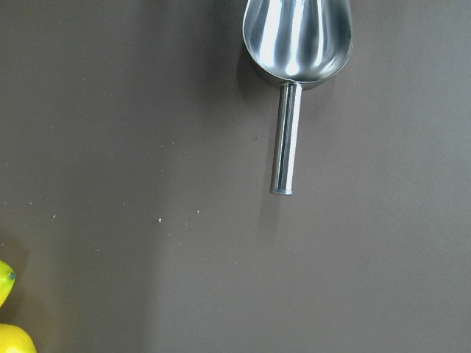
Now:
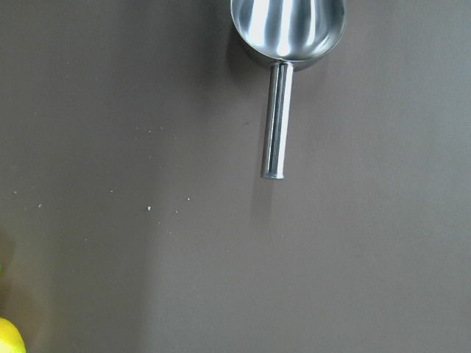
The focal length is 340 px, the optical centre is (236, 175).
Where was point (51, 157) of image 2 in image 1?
[66, 170]
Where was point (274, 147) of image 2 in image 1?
[283, 164]
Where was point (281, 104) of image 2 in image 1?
[290, 123]
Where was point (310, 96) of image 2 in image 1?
[317, 114]
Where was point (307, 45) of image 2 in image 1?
[314, 65]
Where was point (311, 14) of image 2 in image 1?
[319, 36]
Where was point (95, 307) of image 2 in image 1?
[105, 316]
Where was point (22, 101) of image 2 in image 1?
[39, 115]
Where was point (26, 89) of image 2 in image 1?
[43, 104]
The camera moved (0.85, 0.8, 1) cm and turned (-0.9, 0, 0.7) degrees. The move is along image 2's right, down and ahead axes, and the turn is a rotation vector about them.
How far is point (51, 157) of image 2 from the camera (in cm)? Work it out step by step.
Match in image 1: (66, 170)
Lens distortion: small
With the camera's turn undone = (66, 170) rotated by (0.9, 0, -0.7) degrees = (66, 167)
Parallax in x = 66 - 51 = 15 px
Pixels from centre = 66 - 236 = -170 px
Depth = (focal length · move right - pixels from centre · move ahead) / parallax = (340 · 0.85 - (-170) · 1) / 15 = (289 - (-170)) / 15 = 459 / 15 = 30.6 cm
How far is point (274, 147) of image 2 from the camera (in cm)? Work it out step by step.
Match in image 1: (283, 164)
Lens distortion: small
With the camera's turn undone = (283, 164) rotated by (0.9, 0, -0.7) degrees = (283, 158)
Parallax in y = 158 - 147 = 11 px
Pixels from centre = 158 - 175 = -17 px
Depth = (focal length · move down - pixels from centre · move ahead) / parallax = (340 · 0.8 - (-17) · 1) / 11 = (272 - (-17)) / 11 = 289 / 11 = 26.3 cm
